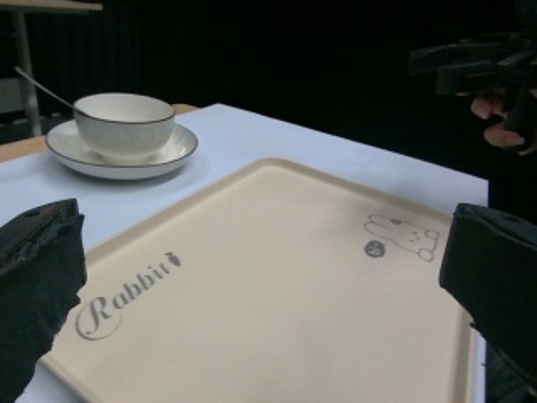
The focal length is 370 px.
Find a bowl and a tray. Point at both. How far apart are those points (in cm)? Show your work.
Bowl: at (135, 125), depth: about 38.5 cm
Tray: at (264, 298), depth: about 27.6 cm
Offset across the image: about 19.9 cm
Depth offset = 38.5 - 27.6 = 10.9 cm
Total distance = sqrt(offset across the image^2 + depth offset^2) = sqrt(19.9^2 + 10.9^2) = 22.7 cm
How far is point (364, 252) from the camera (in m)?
0.345
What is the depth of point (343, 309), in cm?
27.5
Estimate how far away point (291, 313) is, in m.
0.265
